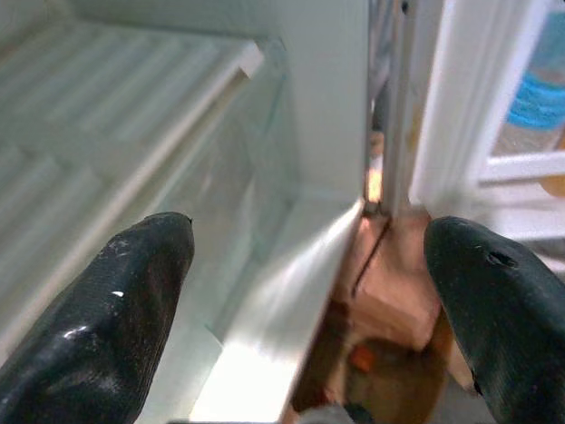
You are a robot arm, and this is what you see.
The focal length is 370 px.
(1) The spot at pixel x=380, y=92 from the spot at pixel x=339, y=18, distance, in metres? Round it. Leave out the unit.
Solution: 0.08
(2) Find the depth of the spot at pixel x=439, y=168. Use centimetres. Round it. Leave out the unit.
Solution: 38
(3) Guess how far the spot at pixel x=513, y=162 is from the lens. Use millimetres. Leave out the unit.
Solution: 312
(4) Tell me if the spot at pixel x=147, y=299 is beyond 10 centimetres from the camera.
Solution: No
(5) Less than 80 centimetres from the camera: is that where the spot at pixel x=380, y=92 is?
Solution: Yes
